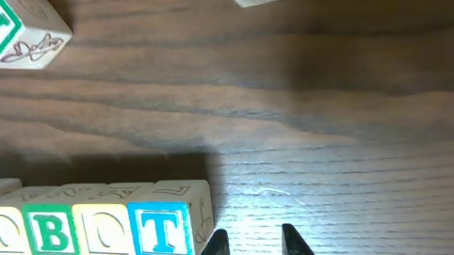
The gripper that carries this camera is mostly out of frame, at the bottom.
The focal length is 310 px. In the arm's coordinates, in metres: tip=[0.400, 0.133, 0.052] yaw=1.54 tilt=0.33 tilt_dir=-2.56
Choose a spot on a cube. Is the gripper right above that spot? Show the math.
Cube: pixel (171, 213)
Spot straight below the gripper: (270, 191)
Offset right in the picture ≈ -0.040 m
Offset up in the picture ≈ -0.003 m
Picture right, in the arm's axes = (cos(yaw), sin(yaw)) = (cos(1.54), sin(1.54)) = (0.031, 1.000)
Picture up, in the arm's axes = (-sin(yaw), cos(yaw)) = (-1.000, 0.031)
Move = offset right × picture right + offset up × picture up = -0.040 × (0.031, 1.000) + (-0.003) × (-1.000, 0.031) = (0.002, -0.040) m
New position = tip + move = (0.400, 0.133) + (0.002, -0.040) = (0.402, 0.093) m
Length of the move = √(0.002² + (-0.040)²) = 0.040 m
Lined up (within 0.02 m)? 0.040 ≥ 0.02, so no
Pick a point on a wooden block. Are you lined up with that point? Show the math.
Wooden block: pixel (10, 26)
Spot straight below the gripper: (270, 191)
Offset right in the picture ≈ -0.110 m
Offset up in the picture ≈ 0.078 m
Picture right, in the arm's axes = (cos(yaw), sin(yaw)) = (cos(1.54), sin(1.54)) = (0.031, 1.000)
Picture up, in the arm's axes = (-sin(yaw), cos(yaw)) = (-1.000, 0.031)
Move = offset right × picture right + offset up × picture up = -0.110 × (0.031, 1.000) + 0.078 × (-1.000, 0.031) = (-0.081, -0.108) m
New position = tip + move = (0.400, 0.133) + (-0.081, -0.108) = (0.319, 0.025) m
Length of the move = √((-0.081)² + (-0.108)²) = 0.135 m
Lined up (within 0.02 m)? 0.135 ≥ 0.02, so no
